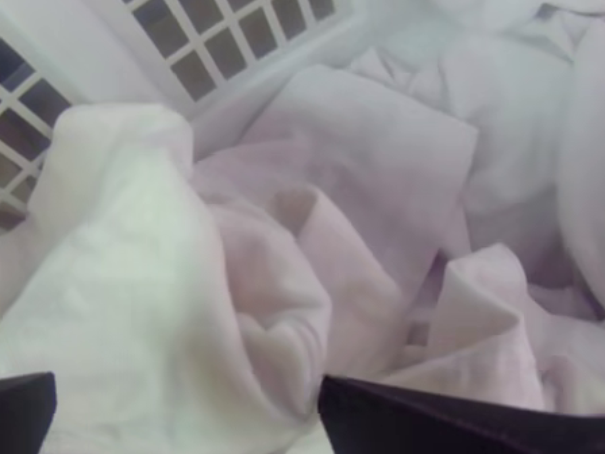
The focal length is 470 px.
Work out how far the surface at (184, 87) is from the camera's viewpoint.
Roughly 22.7 centimeters from the viewpoint.

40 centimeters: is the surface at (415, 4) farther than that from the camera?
no

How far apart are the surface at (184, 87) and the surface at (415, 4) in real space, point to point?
The distance is about 14.6 centimeters.

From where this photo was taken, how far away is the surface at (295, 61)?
About 24.5 centimeters from the camera.

